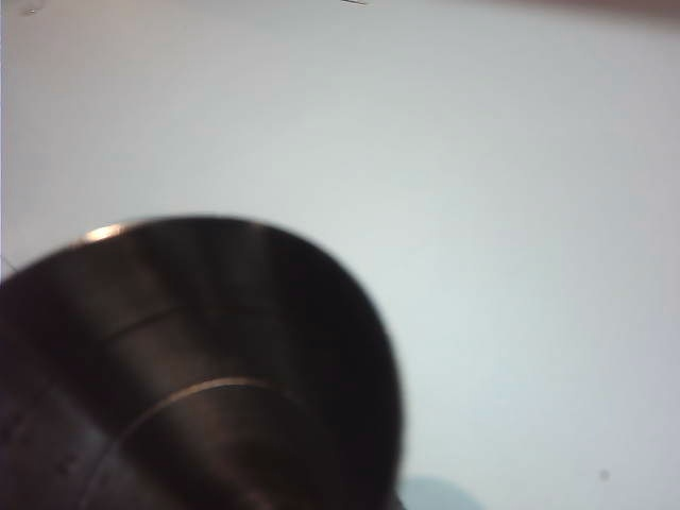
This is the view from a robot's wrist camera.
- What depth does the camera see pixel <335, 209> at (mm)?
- 231 mm
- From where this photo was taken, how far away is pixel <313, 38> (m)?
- 0.359 m
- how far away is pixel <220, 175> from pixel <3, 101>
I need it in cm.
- 22.0 cm
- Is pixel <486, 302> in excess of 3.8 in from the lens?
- yes
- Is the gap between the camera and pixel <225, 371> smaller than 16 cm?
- no
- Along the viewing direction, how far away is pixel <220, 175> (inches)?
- 10.3 in
